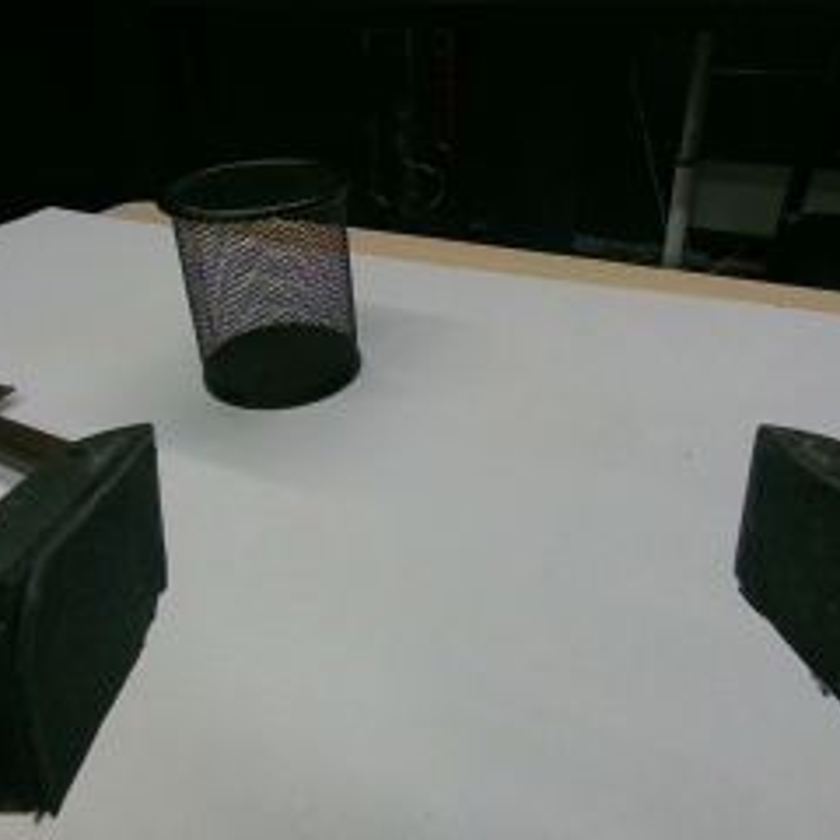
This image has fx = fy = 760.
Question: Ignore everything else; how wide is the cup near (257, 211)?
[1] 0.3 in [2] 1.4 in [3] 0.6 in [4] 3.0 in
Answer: [4] 3.0 in

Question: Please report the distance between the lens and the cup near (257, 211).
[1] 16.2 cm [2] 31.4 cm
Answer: [2] 31.4 cm

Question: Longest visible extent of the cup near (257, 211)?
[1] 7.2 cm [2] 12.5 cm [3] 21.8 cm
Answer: [2] 12.5 cm

